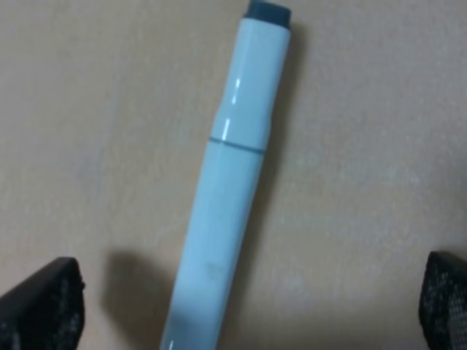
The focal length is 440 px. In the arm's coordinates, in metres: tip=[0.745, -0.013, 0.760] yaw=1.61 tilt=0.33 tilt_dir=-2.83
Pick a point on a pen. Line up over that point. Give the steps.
Pen: pixel (227, 189)
Going straight down, the gripper lands at: (250, 281)
Gap right in the picture ≈ -0.005 m
Gap up in the picture ≈ 0.028 m
Picture right, in the arm's axes = (cos(yaw), sin(yaw)) = (cos(1.61), sin(1.61)) = (-0.039, 0.999)
Picture up, in the arm's axes = (-sin(yaw), cos(yaw)) = (-0.999, -0.039)
Move = gap right × picture right + gap up × picture up = -0.005 × (-0.039, 0.999) + 0.028 × (-0.999, -0.039) = (-0.028, -0.006) m
New position = tip + move = (0.745, -0.013) + (-0.028, -0.006) = (0.717, -0.019) m
Distance to move = √((-0.028)² + (-0.006)²) = 0.029 m
Lined up already (within 0.02 m)? 0.029 ≥ 0.02, so no
